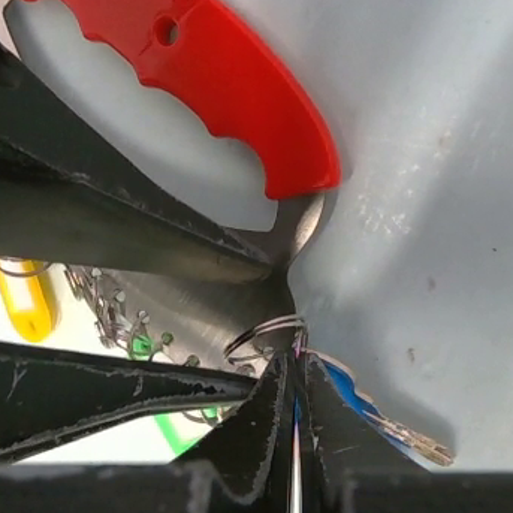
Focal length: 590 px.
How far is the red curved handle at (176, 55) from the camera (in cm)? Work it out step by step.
True size ≈ 2.9 cm
Edges: (153, 85), (220, 2)
Size in the image = √((220 - 153)² + (85 - 2)²) = 107 px
Depth = focal length · true size / size in the image = 590 · 2.9 / 107 = 16.0 cm
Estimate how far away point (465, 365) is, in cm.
15.4
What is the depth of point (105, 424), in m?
0.10
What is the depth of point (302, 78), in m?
0.15
